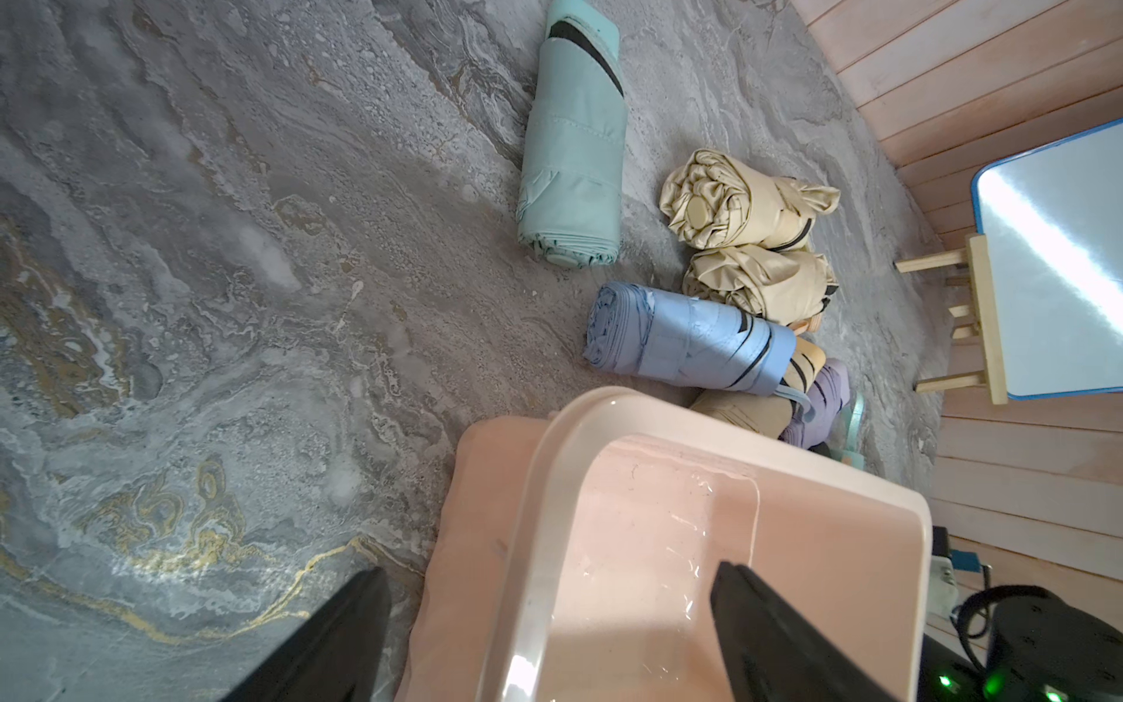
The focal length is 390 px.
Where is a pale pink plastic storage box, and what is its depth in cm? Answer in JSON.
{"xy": [602, 568], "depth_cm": 28.9}
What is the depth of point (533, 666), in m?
0.110
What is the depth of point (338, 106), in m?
0.205
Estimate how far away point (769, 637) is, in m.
0.072
